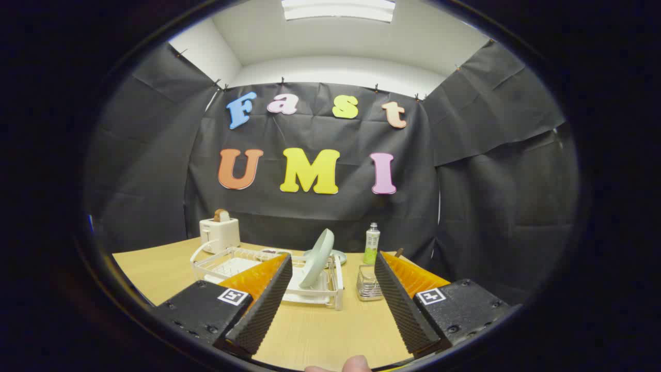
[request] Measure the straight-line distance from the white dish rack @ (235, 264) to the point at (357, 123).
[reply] about 46.8 inches
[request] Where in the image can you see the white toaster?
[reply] (220, 232)
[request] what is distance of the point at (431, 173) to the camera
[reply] about 40.9 inches
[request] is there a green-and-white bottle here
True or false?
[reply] true
